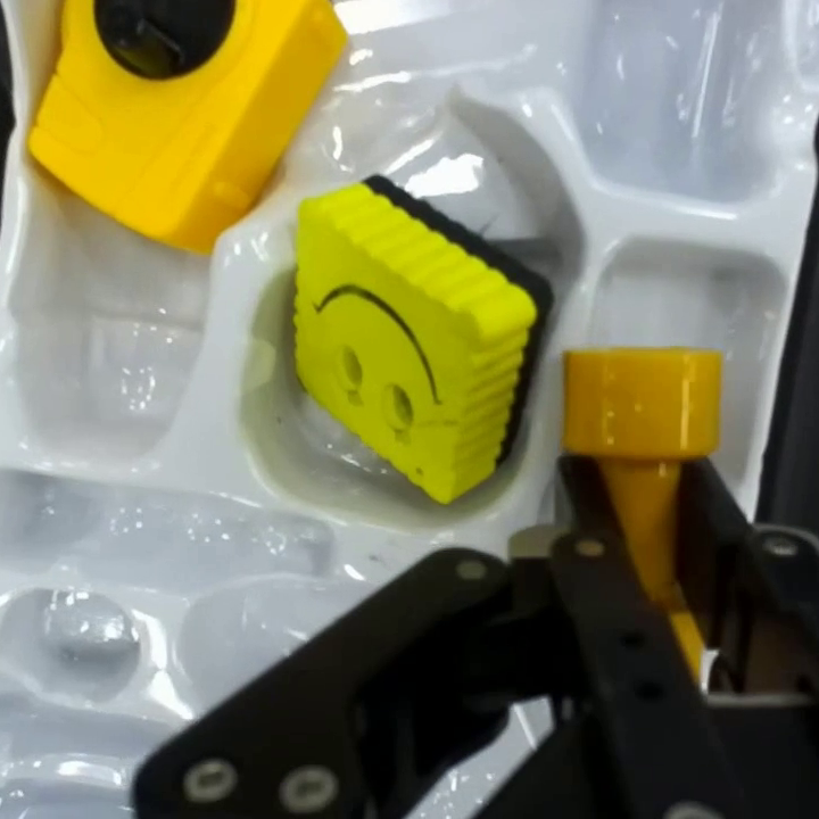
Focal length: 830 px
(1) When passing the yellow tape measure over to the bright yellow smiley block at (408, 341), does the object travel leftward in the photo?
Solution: No.
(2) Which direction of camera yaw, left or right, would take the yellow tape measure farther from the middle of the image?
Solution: Right.
